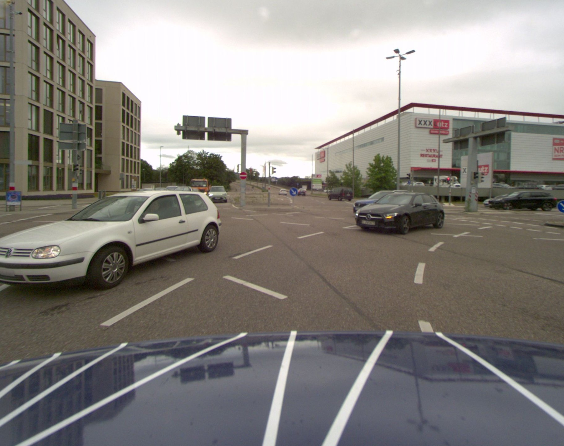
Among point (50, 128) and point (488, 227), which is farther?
point (50, 128)

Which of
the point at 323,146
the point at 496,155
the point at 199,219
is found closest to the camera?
the point at 199,219

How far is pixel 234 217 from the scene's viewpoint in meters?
15.4

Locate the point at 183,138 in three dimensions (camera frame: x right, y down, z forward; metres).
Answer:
(-7.34, -6.41, 21.01)

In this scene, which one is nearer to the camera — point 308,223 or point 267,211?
point 308,223

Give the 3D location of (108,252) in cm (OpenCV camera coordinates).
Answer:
(-254, 41, 436)

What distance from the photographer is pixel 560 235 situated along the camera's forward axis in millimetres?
10856

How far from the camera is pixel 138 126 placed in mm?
69044

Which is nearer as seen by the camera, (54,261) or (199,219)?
(54,261)

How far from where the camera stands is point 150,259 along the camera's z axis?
5.13m

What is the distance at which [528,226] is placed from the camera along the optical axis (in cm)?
1331

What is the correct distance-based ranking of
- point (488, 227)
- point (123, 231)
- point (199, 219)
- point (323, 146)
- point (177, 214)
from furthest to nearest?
1. point (323, 146)
2. point (488, 227)
3. point (177, 214)
4. point (199, 219)
5. point (123, 231)

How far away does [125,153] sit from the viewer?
2441 inches

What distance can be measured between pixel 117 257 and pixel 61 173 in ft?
149

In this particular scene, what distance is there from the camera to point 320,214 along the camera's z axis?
58.8 feet

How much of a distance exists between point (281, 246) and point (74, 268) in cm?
488

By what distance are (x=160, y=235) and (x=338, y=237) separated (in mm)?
5869

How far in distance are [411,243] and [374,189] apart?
40818mm

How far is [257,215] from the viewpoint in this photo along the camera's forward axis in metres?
16.1

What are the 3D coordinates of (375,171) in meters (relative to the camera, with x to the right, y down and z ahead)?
(15.92, -8.65, 46.39)

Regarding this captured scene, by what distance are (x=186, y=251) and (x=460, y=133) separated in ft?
80.1

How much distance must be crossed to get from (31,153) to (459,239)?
43105 millimetres

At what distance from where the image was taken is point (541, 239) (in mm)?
9642
